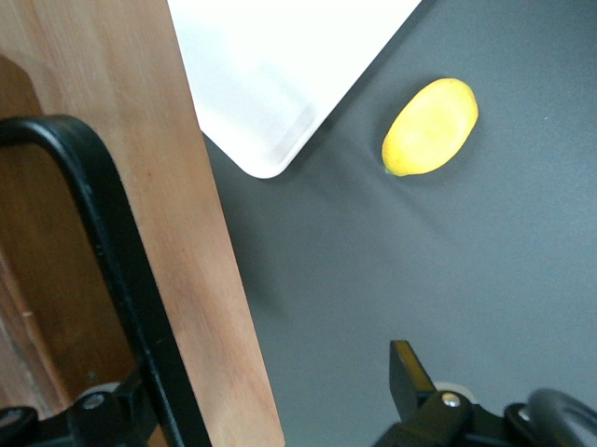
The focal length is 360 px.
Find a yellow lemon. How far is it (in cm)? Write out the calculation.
Position in the image: (431, 127)
Edge pixels: (403, 108), (457, 152)
Size in pixels = √((457 − 403)² + (152 − 108)²) = 70 px
Real size ≈ 5.4 cm
Distance from the camera = focal length × real size ÷ size in pixels = 360 × 5.4 ÷ 70 = 27.8 cm
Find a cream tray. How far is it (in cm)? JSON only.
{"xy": [280, 65], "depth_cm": 32.9}
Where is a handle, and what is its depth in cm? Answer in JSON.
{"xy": [103, 233], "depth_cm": 9.4}
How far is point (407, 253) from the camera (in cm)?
35.4
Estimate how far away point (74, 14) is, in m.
0.124
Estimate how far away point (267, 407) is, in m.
0.214
